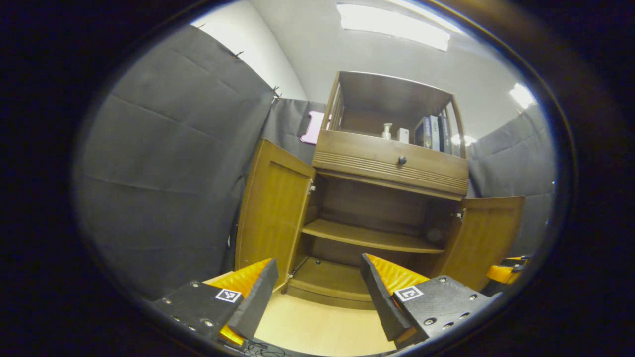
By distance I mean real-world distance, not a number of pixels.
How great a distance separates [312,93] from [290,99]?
1.220 meters

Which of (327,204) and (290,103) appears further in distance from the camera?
(290,103)

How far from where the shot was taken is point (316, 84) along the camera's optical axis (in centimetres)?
194.9

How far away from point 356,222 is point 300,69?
88.53 inches

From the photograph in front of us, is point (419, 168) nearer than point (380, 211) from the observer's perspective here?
Yes

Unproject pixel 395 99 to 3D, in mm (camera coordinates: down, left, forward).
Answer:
(-513, -434, 694)

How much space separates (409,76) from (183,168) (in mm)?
2420

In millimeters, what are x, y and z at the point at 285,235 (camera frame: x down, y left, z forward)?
(189, 98, 444)

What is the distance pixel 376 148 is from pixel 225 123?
906 mm

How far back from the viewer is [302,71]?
1717 millimetres

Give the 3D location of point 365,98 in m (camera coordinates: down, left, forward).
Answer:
(-0.543, -0.280, 0.782)

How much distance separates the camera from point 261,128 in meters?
1.169

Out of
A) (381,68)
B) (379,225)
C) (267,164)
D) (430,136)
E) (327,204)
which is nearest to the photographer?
(267,164)

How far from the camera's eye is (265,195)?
0.304 metres

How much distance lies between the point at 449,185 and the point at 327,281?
65.7 centimetres

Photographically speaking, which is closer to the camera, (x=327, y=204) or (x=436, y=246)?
(x=436, y=246)

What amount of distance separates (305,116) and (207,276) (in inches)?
62.50

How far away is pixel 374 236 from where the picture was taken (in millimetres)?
582

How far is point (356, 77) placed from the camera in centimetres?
63.2

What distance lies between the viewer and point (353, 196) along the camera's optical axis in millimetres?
835

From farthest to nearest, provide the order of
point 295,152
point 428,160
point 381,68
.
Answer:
1. point 381,68
2. point 295,152
3. point 428,160

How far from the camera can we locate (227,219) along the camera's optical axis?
919mm

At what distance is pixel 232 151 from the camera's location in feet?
3.034
